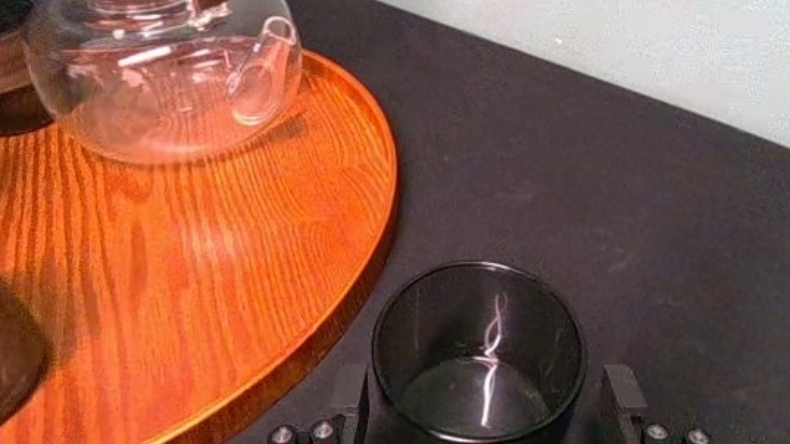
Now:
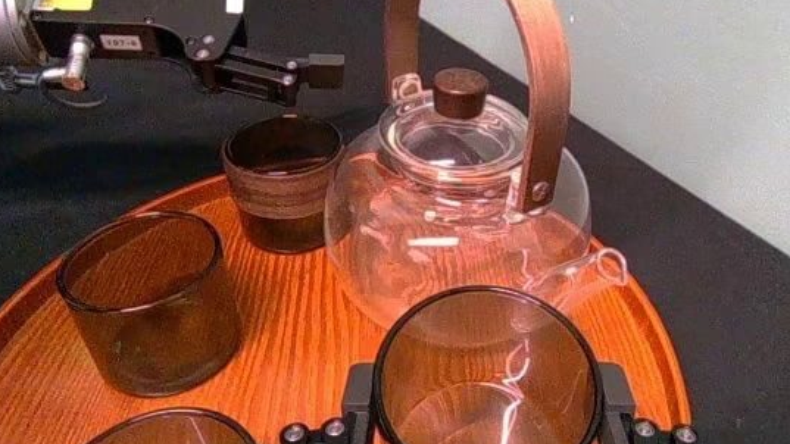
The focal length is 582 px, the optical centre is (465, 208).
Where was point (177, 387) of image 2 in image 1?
out of view
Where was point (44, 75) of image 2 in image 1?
out of view
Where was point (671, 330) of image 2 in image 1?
[394, 112]
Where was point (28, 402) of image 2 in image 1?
out of view
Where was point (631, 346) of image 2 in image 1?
[358, 128]
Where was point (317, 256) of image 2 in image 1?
[50, 131]
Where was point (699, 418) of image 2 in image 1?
[416, 162]
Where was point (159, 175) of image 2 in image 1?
out of view
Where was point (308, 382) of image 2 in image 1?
[58, 222]
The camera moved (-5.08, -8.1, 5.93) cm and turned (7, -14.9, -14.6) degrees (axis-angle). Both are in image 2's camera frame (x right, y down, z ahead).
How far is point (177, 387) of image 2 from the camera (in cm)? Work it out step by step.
In image 1: out of view, so can't triangulate
Depth by eye ≈ 26.5 cm
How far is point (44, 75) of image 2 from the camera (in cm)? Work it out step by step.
In image 1: out of view, so can't triangulate
Depth by eye ≈ 27.8 cm
